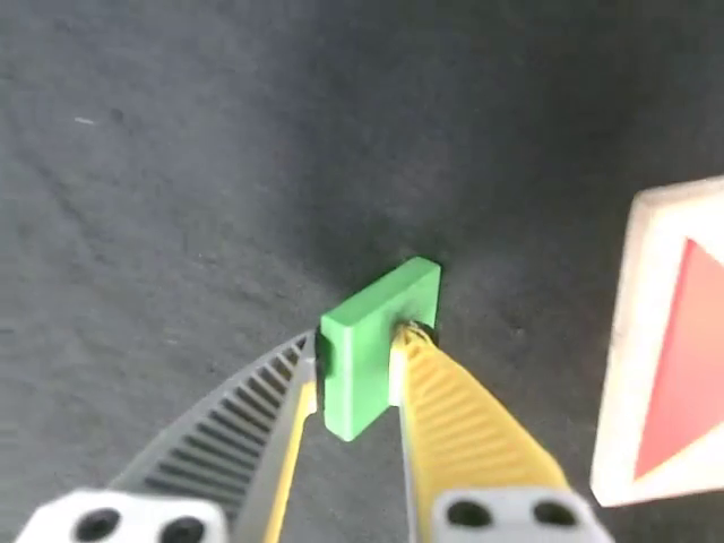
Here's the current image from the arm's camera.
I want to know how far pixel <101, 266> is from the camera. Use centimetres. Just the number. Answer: 11.2
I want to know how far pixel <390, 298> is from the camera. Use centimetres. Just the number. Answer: 11.5
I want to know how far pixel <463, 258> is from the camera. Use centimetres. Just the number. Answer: 12.0
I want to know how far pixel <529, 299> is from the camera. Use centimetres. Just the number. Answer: 12.8
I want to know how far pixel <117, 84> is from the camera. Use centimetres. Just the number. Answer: 9.2
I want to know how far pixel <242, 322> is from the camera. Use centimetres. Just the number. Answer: 12.5
